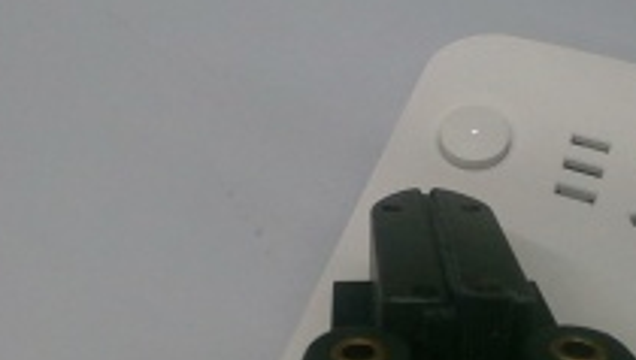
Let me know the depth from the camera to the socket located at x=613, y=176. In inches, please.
5.1 inches.
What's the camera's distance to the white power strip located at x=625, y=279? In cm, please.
11.6 centimeters.
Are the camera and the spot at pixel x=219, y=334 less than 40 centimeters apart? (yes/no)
Yes.
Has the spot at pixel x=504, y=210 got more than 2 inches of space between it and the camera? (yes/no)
Yes.
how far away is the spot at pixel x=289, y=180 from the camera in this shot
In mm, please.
178 millimeters.
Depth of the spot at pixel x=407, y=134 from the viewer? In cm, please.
14.2 centimeters.
